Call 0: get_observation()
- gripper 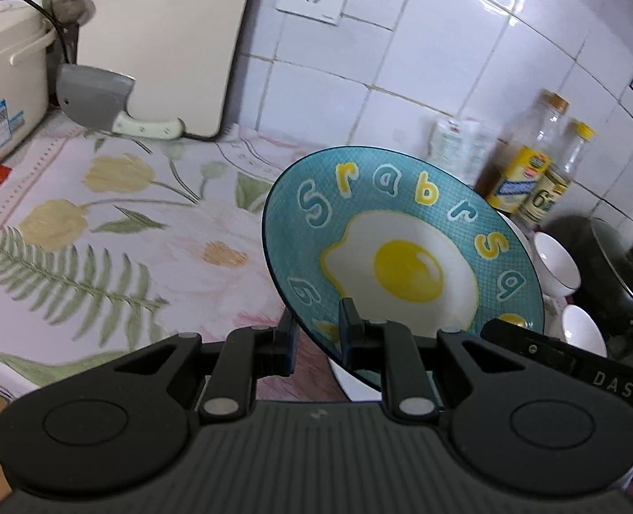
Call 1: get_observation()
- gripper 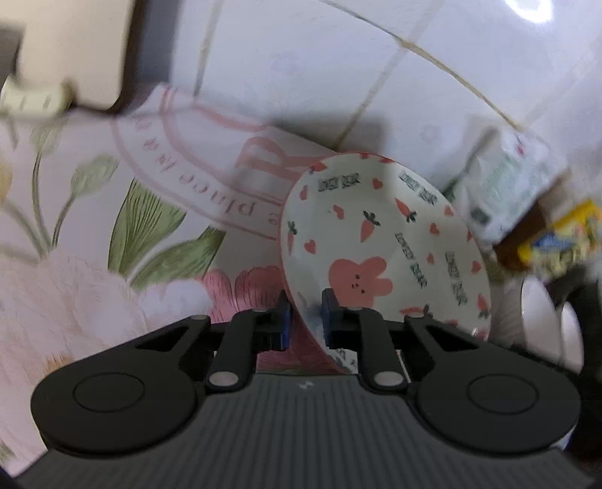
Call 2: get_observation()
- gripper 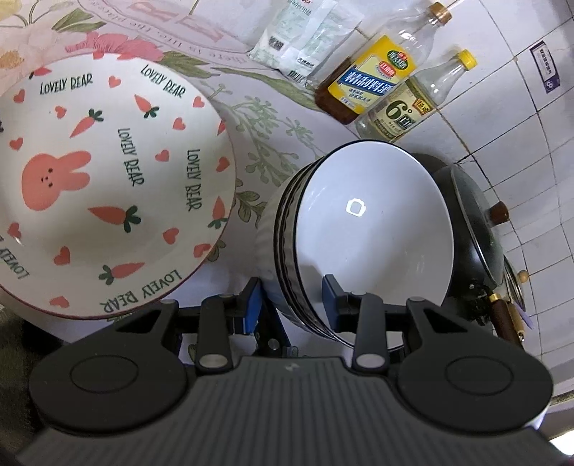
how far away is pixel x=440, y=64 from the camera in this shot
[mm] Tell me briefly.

The depth of pixel x=440, y=64 is 322 mm.

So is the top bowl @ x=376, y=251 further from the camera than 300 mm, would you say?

no

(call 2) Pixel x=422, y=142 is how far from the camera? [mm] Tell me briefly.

The camera is separated from pixel x=422, y=142 by 493 mm.

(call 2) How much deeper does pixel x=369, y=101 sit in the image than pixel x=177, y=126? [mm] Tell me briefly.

Relative to pixel x=177, y=126, pixel x=369, y=101 is further back by 187 mm.

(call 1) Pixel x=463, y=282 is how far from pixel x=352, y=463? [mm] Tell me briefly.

As the crow flies, pixel x=352, y=463 to pixel x=463, y=282 is 231 mm.

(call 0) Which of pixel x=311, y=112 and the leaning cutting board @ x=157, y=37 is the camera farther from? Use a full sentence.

Checking pixel x=311, y=112 against the leaning cutting board @ x=157, y=37, the farther from the camera turns out to be pixel x=311, y=112.

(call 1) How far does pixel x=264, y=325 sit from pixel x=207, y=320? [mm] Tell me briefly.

The distance from pixel x=207, y=320 to pixel x=264, y=325 is 22 mm.

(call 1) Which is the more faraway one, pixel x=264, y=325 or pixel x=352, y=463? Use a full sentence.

Between pixel x=264, y=325 and pixel x=352, y=463, the one lying at greater depth is pixel x=264, y=325.

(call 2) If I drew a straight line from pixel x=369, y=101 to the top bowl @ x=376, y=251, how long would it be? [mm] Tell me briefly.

Pixel x=369, y=101 and the top bowl @ x=376, y=251 are 298 mm apart.

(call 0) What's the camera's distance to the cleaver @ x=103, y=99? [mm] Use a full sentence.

The picture puts the cleaver @ x=103, y=99 at a depth of 383 mm.

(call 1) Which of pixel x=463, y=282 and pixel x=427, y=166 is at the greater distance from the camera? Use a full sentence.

Of pixel x=463, y=282 and pixel x=427, y=166, the one farther from the camera is pixel x=427, y=166.

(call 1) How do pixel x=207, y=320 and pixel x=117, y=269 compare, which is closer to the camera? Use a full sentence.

Of pixel x=207, y=320 and pixel x=117, y=269, the camera is closer to pixel x=207, y=320.

